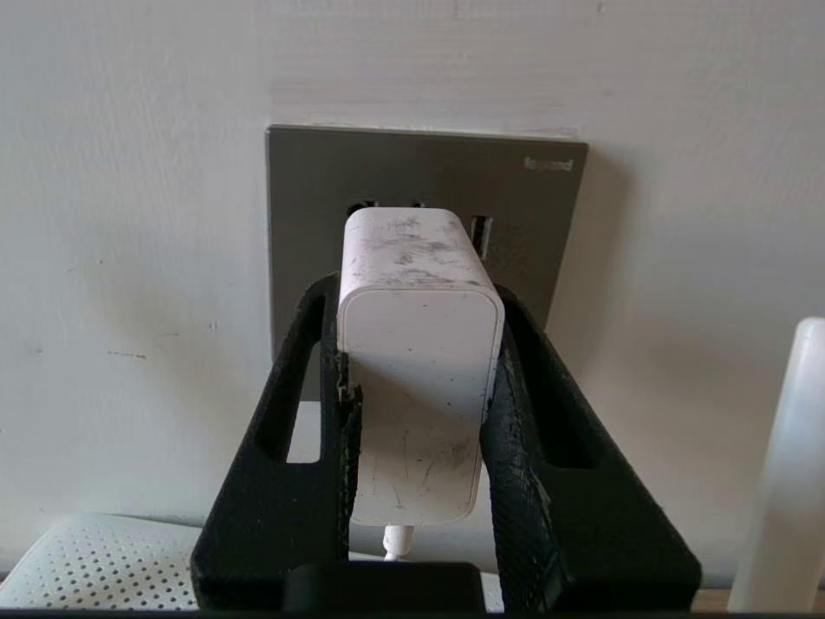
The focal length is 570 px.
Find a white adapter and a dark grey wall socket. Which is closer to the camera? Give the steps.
White adapter: pixel (418, 363), depth ≈ 10.4 cm
Dark grey wall socket: pixel (425, 172), depth ≈ 16.2 cm
Depths: 10.4 < 16.2
Closer: white adapter
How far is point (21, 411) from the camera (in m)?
0.207
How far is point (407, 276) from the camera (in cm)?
10.2
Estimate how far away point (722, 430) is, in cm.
21.0
